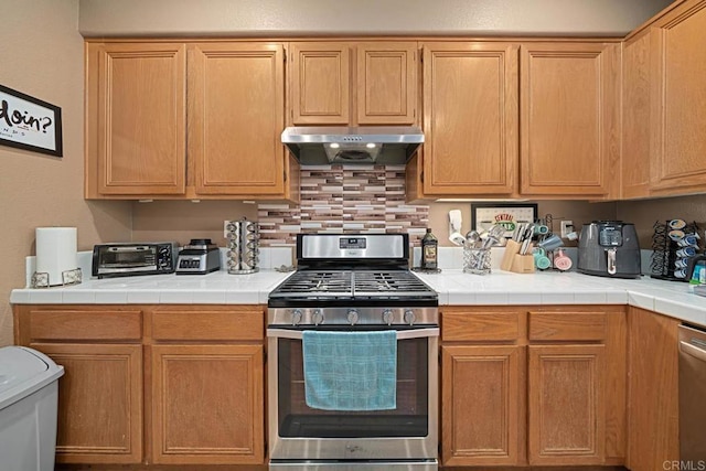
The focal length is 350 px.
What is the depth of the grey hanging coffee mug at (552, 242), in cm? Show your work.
Edges: (538, 247), (560, 237)
True span ≈ 14.7 cm
Apparent span = √((560 - 538)² + (247 - 237)²) = 24 px
Depth = focal length × true span / apparent span = 350 × 14.7 / 24 = 214.4 cm
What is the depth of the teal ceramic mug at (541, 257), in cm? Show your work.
Edges: (541, 248), (541, 270)
True span ≈ 13.8 cm
Apparent span = 270 - 248 = 22 px
Depth = focal length × true span / apparent span = 350 × 13.8 / 22 = 219.5 cm
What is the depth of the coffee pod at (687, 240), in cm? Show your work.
Edges: (675, 240), (697, 240)
True span ≈ 10.9 cm
Apparent span = 697 - 675 = 22 px
Depth = focal length × true span / apparent span = 350 × 10.9 / 22 = 173.4 cm
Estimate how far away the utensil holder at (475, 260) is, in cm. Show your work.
Edges: (462, 263), (491, 263)
True span ≈ 16.9 cm
Apparent span = 491 - 462 = 29 px
Depth = focal length × true span / apparent span = 350 × 16.9 / 29 = 204.0 cm
